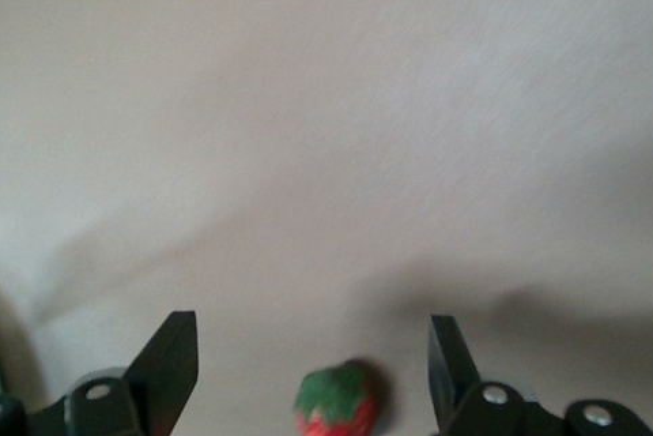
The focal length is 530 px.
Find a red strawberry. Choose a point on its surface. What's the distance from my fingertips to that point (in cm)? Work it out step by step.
Where the fingertips would meet: pixel (315, 335), depth ~ 16.4 cm
Red strawberry: pixel (336, 408), depth ~ 20.9 cm
Forward = object depth - fingertip depth = 20.9 - 16.4 = 4.5 cm
Right of the fingertips ~ 0.5 cm
Down from the fingertips ~ 4.6 cm
Distance = sqrt(forward**2 + right**2 + down**2) = sqrt(4.5**2 + 0.5**2 + 4.6**2) = 6.5 cm
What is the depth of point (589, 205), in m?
0.171
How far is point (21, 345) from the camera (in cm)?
37.5
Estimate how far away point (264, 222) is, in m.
0.245
